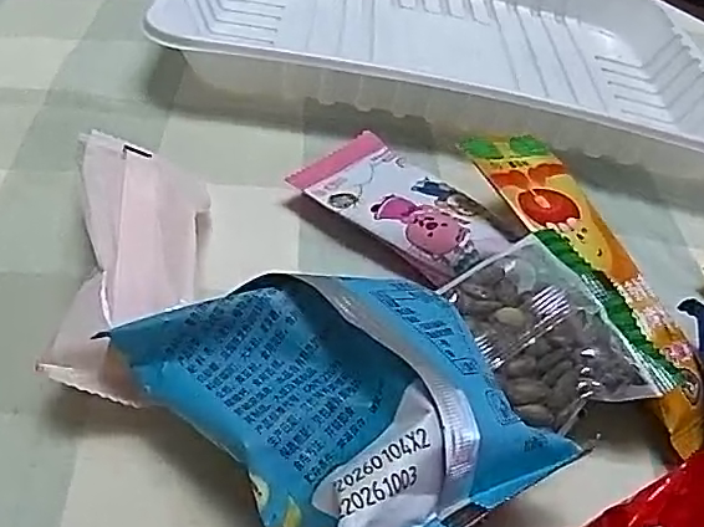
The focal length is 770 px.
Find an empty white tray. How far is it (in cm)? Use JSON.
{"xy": [434, 14], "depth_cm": 42.6}
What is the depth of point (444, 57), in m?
0.387
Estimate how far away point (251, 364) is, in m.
0.192
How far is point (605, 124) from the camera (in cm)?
30.5
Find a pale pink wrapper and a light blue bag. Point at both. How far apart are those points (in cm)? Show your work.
Pale pink wrapper: pixel (136, 254), depth ≈ 22.7 cm
Light blue bag: pixel (311, 403), depth ≈ 18.1 cm
Difference in the image plane ≈ 6.6 cm
Depth difference = 22.7 - 18.1 = 4.6 cm
Distance = √(difference in the image plane² + depth difference²) = √(6.6² + 4.6²) = 8.0 cm
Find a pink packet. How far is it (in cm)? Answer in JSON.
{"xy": [402, 203], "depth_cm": 27.3}
